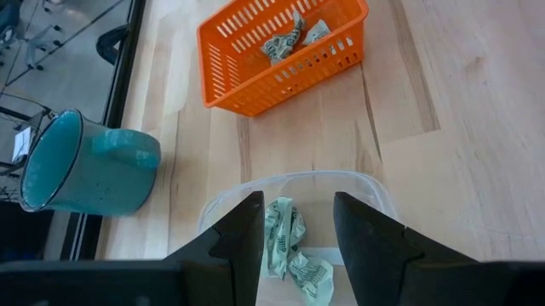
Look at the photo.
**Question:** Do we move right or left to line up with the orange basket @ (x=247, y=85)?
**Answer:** left

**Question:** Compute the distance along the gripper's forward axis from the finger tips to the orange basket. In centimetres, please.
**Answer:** 13.8 cm

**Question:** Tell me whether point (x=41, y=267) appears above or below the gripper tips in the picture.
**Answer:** below

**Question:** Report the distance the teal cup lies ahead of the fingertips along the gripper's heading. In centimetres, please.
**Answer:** 15.0 cm

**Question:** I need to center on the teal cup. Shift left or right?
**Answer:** left

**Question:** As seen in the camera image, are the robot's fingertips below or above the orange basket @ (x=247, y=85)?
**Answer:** below

